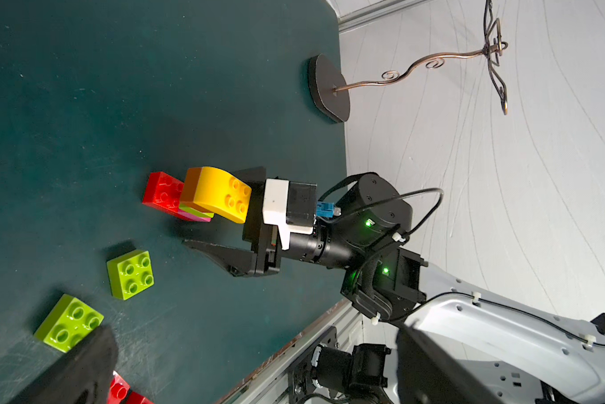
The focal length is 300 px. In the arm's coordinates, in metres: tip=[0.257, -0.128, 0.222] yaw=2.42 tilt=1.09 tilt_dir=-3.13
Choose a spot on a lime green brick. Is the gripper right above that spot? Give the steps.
Lime green brick: at (72, 320)
Going straight down, the gripper lands at: (20, 281)
Offset right in the picture ~ 0.031 m
Offset up in the picture ~ -0.030 m
Picture right, in the arm's axes = (cos(yaw), sin(yaw)) = (cos(2.42), sin(2.42)) = (-0.751, 0.661)
Picture up, in the arm's axes = (-sin(yaw), cos(yaw)) = (-0.661, -0.751)
Move = offset right * picture right + offset up * picture up = 0.031 * (-0.751, 0.661) + (-0.030) * (-0.661, -0.751) = (-0.003, 0.043) m
Target = tip + move = (0.257, -0.128) + (-0.003, 0.043) = (0.254, -0.085) m
Length of the move = sqrt((-0.003)**2 + 0.043**2) = 0.043 m
Lined up (within 0.02 m)? 0.043 >= 0.02, so no
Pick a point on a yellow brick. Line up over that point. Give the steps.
Yellow brick: at (217, 192)
Going straight down, the gripper lands at: (20, 281)
Offset right in the picture ~ 0.104 m
Offset up in the picture ~ 0.064 m
Picture right, in the arm's axes = (cos(yaw), sin(yaw)) = (cos(2.42), sin(2.42)) = (-0.751, 0.661)
Picture up, in the arm's axes = (-sin(yaw), cos(yaw)) = (-0.661, -0.751)
Move = offset right * picture right + offset up * picture up = 0.104 * (-0.751, 0.661) + 0.064 * (-0.661, -0.751) = (-0.120, 0.021) m
Target = tip + move = (0.257, -0.128) + (-0.120, 0.021) = (0.137, -0.107) m
Length of the move = sqrt((-0.120)**2 + 0.021**2) = 0.122 m
Lined up already (within 0.02 m)? 0.122 >= 0.02, so no
